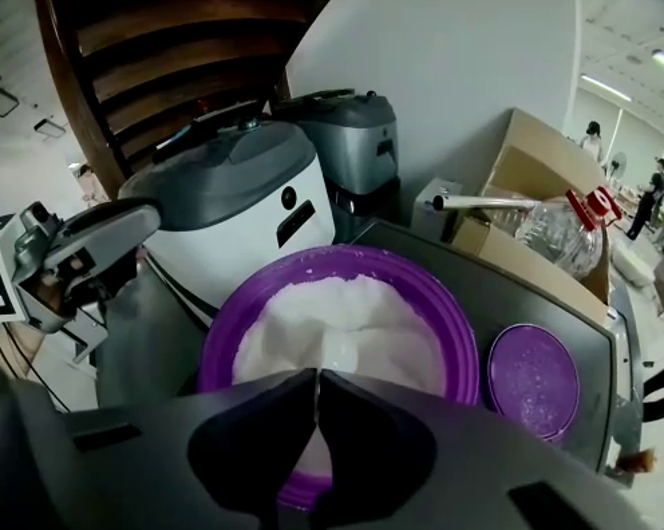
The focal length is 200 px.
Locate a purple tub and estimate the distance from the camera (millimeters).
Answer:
(459, 335), 109 millimeters

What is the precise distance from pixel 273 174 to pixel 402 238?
0.988ft

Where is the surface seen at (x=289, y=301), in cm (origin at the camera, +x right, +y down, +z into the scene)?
(-3.6, 3.1, 16.7)

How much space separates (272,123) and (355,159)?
1.606 ft

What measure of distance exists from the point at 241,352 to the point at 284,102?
1.01m

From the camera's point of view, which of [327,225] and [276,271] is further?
[327,225]

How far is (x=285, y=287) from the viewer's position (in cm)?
17.2

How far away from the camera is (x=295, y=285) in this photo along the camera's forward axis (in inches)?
6.90

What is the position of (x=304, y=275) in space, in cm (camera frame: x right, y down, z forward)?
(-2.4, 0.9, 17.4)

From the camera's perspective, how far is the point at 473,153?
867mm

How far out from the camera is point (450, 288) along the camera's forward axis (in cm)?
31.3

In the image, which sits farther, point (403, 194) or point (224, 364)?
point (403, 194)

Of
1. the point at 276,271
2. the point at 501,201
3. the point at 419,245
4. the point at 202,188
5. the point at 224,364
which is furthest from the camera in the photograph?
the point at 501,201

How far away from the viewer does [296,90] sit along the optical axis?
1286mm

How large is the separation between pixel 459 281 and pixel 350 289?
0.25 meters

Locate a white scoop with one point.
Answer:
[342, 352]

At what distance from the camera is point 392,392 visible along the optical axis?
7.1 centimetres

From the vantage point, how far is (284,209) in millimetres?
444

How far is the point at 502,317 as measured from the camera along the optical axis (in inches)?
10.18
